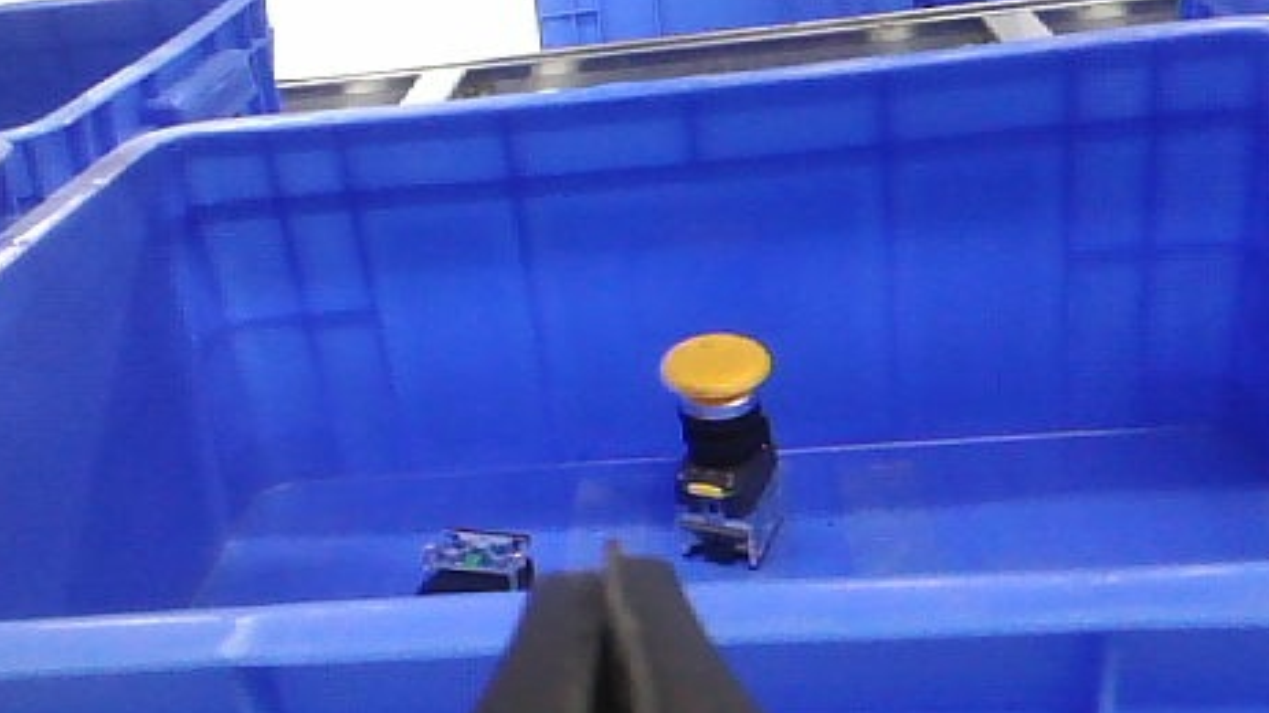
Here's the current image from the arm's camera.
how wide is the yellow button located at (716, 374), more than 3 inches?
no

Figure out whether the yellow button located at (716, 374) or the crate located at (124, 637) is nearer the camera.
The crate is in front.

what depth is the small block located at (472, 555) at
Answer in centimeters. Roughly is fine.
Roughly 47 centimeters.

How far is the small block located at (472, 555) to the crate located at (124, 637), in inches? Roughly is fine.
10 inches

